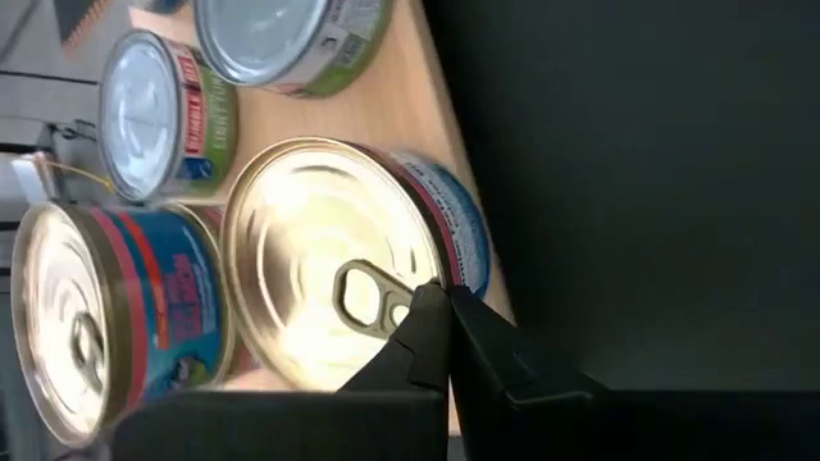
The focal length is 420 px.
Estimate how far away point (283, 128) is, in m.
0.197
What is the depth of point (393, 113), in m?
0.161
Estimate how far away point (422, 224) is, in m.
0.107
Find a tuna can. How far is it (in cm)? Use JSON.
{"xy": [295, 46], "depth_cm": 14.6}
